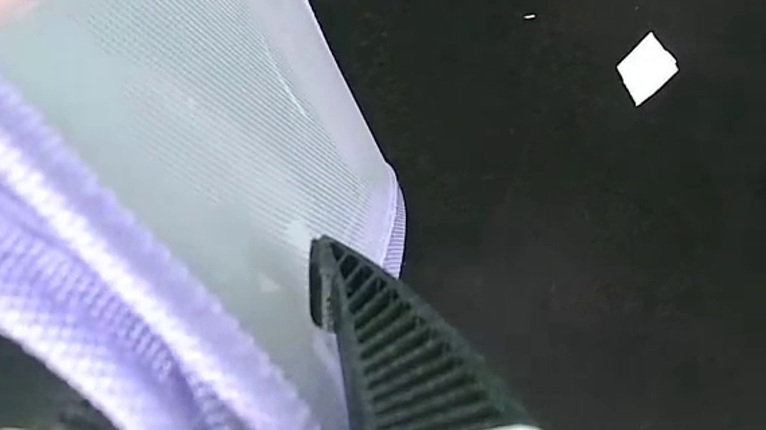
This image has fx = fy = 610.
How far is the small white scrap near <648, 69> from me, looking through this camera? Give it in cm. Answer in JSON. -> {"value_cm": 26.1}
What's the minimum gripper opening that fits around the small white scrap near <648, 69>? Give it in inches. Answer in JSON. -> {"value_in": 0.9}
